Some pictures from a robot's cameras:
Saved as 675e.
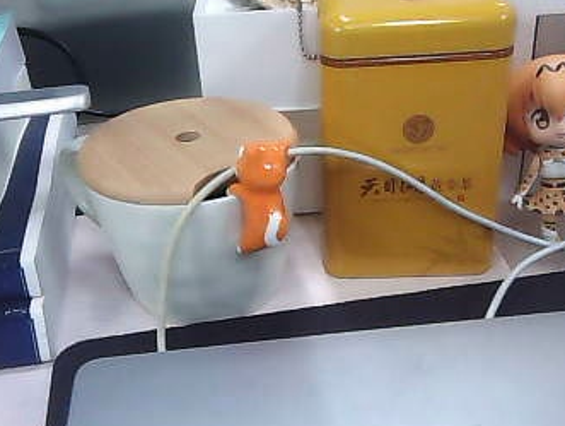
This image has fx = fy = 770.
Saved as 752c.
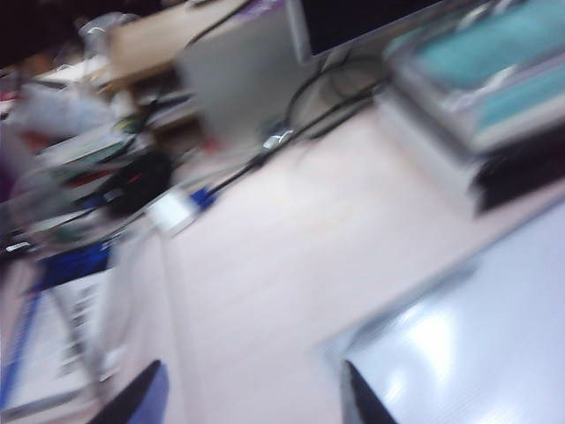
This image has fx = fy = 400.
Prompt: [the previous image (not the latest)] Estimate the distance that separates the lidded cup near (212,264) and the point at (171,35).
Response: Estimated: 11.0 inches.

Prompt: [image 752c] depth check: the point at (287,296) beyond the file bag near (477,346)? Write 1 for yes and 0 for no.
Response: 1

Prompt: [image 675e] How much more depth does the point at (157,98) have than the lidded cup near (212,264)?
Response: Looks like 9.8 inches.

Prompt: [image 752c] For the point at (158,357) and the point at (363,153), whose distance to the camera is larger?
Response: That's the point at (363,153).

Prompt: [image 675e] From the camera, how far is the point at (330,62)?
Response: About 13.4 inches from the camera.

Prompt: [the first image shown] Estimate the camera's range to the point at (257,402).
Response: Somewhere near 11.1 inches.

